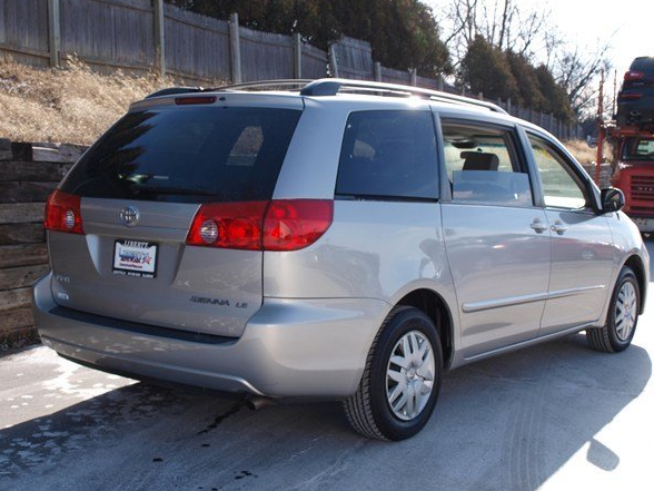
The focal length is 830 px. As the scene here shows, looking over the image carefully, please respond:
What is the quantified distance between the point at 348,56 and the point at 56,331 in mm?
18549

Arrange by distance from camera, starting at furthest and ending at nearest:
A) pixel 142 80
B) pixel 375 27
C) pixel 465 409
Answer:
pixel 375 27 > pixel 142 80 > pixel 465 409

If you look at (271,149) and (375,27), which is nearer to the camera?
(271,149)

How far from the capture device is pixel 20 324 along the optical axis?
251 inches

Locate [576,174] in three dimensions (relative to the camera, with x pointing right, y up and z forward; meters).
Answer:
(1.88, 0.54, 6.26)

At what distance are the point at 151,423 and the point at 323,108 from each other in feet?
6.73

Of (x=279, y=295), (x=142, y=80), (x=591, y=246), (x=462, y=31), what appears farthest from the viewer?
(x=462, y=31)

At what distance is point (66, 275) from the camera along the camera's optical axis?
14.8ft

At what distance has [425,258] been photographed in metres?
4.47

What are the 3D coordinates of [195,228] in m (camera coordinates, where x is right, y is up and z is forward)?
(-0.62, 0.08, 3.94)

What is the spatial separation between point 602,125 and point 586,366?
12.4 metres

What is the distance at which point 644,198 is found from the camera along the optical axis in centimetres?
1571

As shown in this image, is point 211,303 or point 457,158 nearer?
point 211,303

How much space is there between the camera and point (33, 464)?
4.16m

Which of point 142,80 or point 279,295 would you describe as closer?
point 279,295

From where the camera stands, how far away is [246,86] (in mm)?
5398

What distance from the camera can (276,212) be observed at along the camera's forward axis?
3.85m

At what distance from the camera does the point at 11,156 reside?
6.20 meters

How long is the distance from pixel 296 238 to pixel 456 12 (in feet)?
151

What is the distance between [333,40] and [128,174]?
18.3 metres

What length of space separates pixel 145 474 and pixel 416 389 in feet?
4.94

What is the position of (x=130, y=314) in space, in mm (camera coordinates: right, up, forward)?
(-979, -344, 4168)

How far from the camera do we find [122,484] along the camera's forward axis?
393 centimetres
